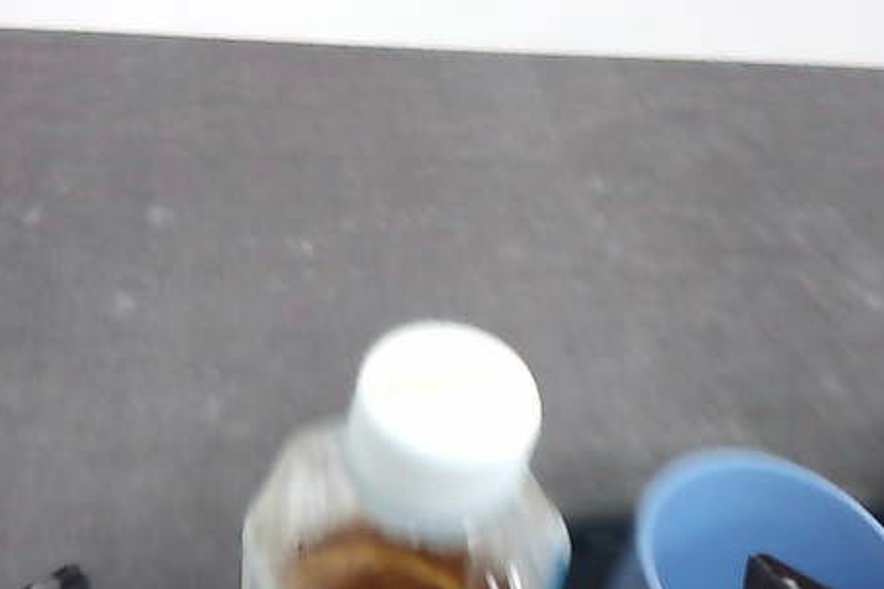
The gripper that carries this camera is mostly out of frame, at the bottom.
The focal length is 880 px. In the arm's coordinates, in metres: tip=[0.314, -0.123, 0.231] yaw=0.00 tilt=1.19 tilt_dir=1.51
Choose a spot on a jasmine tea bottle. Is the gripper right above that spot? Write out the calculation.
Jasmine tea bottle: pixel (403, 588)
Spot straight below the gripper: below the picture
Gap right in the picture ≈ -0.001 m
Gap up in the picture ≈ 0.016 m
Picture right, in the arm's axes = (cos(yaw), sin(yaw)) = (cos(0.00), sin(0.00)) = (1.000, 0.000)
Picture up, in the arm's axes = (-sin(yaw), cos(yaw)) = (0.000, 1.000)
Move = gap right × picture right + gap up × picture up = -0.001 × (1.000, 0.000) + 0.016 × (0.000, 1.000) = (-0.001, 0.016) m
Target = tip + move = (0.314, -0.123) + (-0.001, 0.016) = (0.313, -0.107) m
Distance to move = √((-0.001)² + 0.016²) = 0.016 m
Lined up (within 0.02 m)? 0.016 < 0.02, so yes
